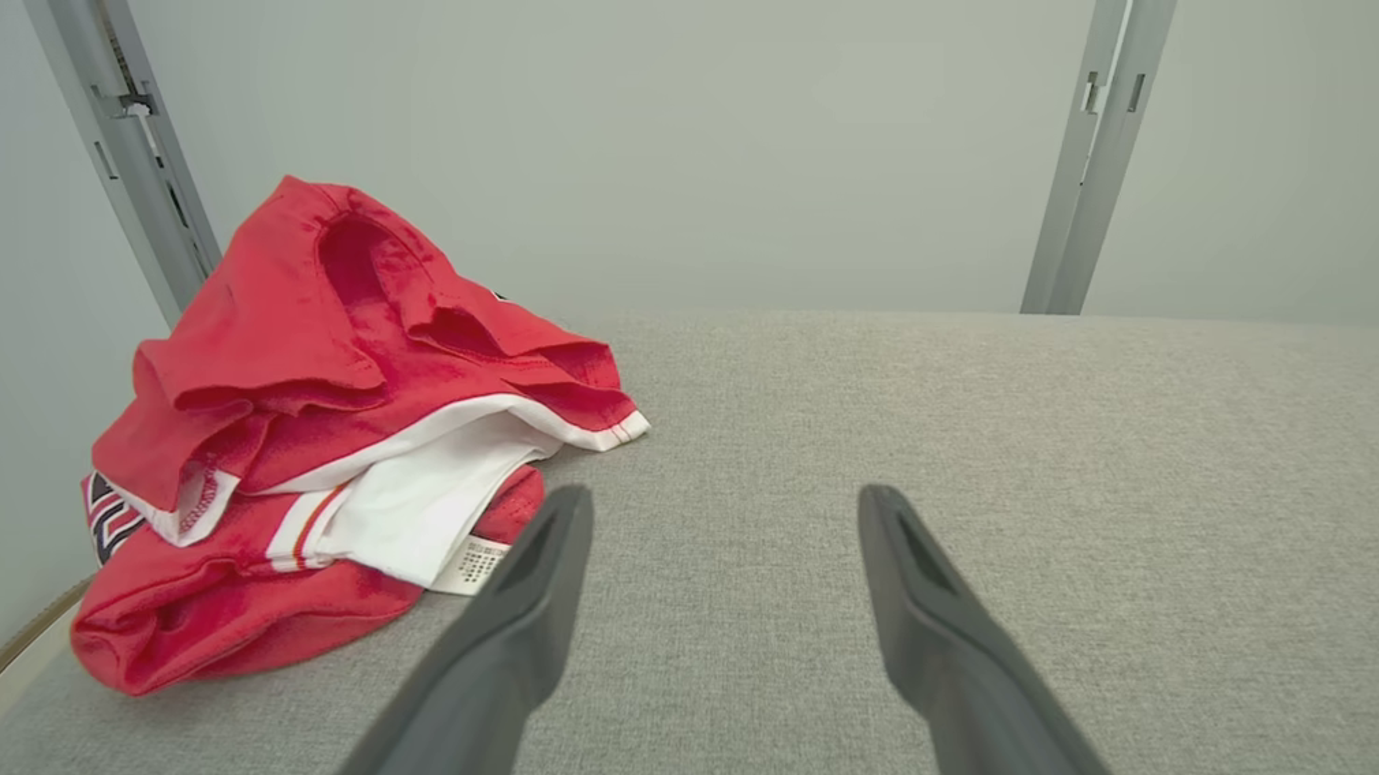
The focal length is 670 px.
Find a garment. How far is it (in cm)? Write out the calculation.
Position in the image: (234, 605)
Edges: (243, 672), (254, 497)
Size in the image = sqrt((254 - 243)^2 + (672 - 497)^2) = 175 px
Physical size: about 6.6 cm
Depth = focal length * physical size / size in the image = 670 * 6.6 / 175 = 25.3 cm
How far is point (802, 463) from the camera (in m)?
0.32
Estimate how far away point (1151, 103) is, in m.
0.65
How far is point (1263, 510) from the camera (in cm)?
28.1
